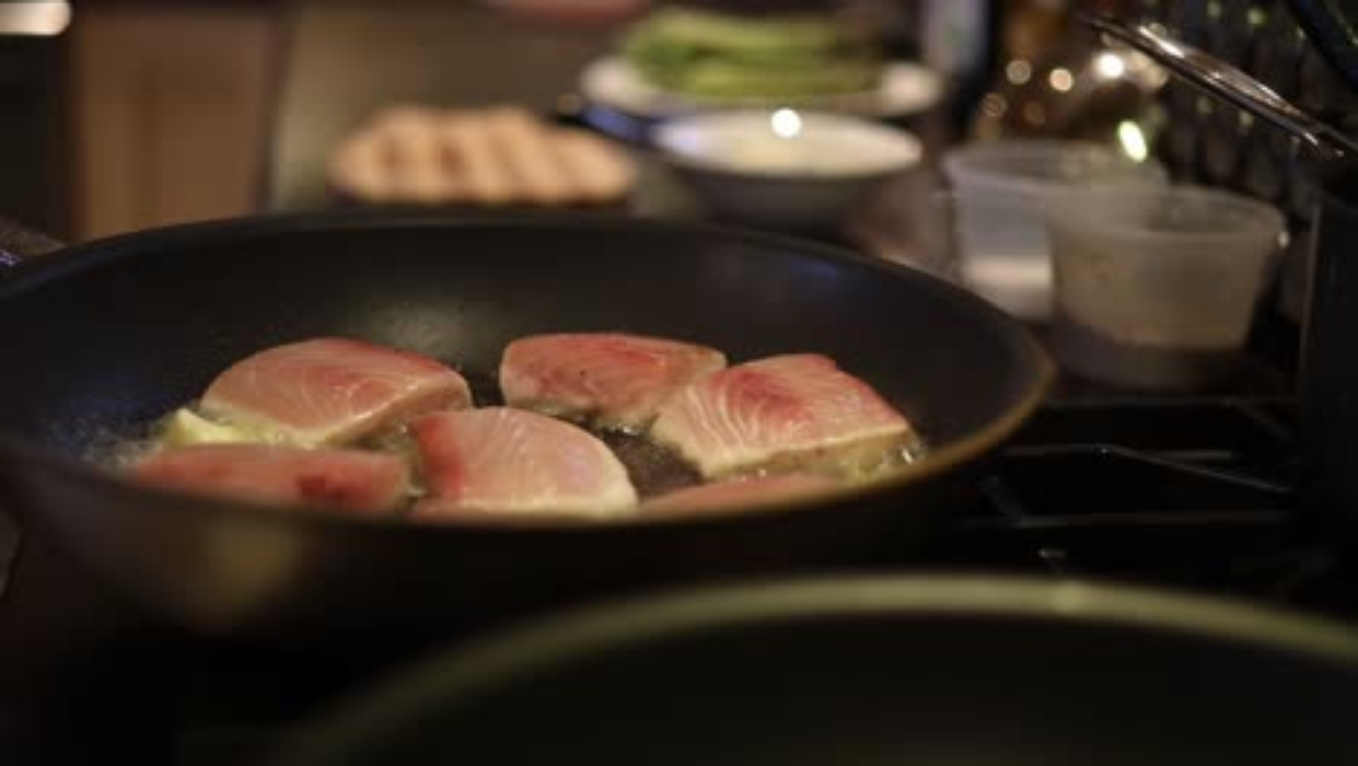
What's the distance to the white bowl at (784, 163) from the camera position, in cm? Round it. 173cm
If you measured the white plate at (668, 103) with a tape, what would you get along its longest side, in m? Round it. 0.24m
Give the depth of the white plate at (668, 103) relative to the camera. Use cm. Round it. 194cm
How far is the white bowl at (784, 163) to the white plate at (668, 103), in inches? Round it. 9in
